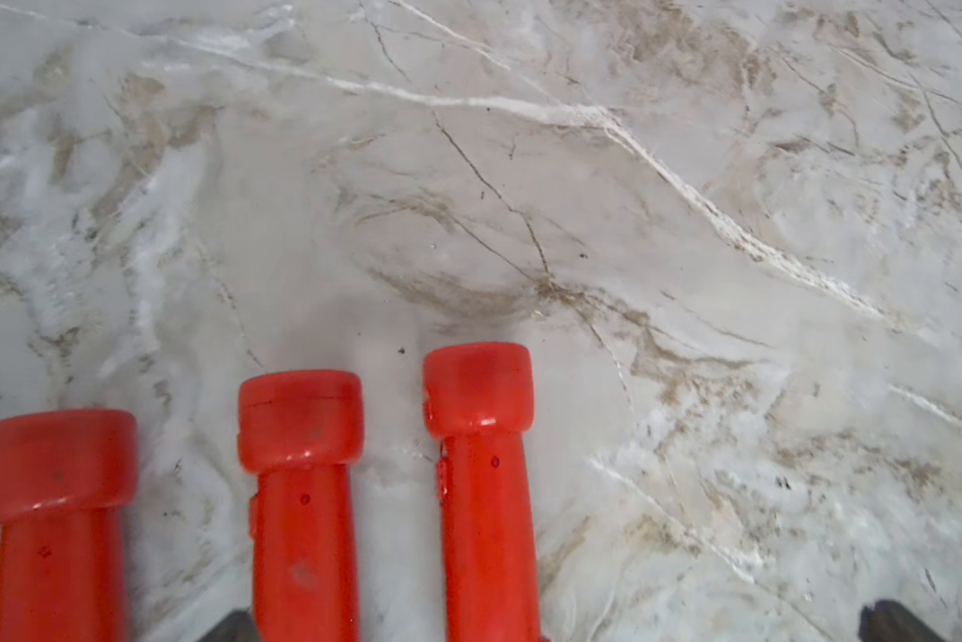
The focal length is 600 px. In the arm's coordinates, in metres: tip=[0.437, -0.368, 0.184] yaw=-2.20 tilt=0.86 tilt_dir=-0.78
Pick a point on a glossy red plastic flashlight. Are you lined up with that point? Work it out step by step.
Glossy red plastic flashlight: pixel (482, 373)
Where the gripper would land, going straight down: (496, 588)
Offset right in the picture ≈ -0.009 m
Offset up in the picture ≈ 0.072 m
Picture right, in the arm's axes = (cos(yaw), sin(yaw)) = (cos(-2.20), sin(-2.20)) = (-0.589, -0.808)
Picture up, in the arm's axes = (-sin(yaw), cos(yaw)) = (0.808, -0.589)
Move = offset right * picture right + offset up * picture up = -0.009 * (-0.589, -0.808) + 0.072 * (0.808, -0.589) = (0.063, -0.035) m
Target = tip + move = (0.437, -0.368) + (0.063, -0.035) = (0.500, -0.403) m
Distance to move = sqrt(0.063^2 + (-0.035)^2) = 0.072 m
Lined up (within 0.02 m)? 0.072 >= 0.02, so no
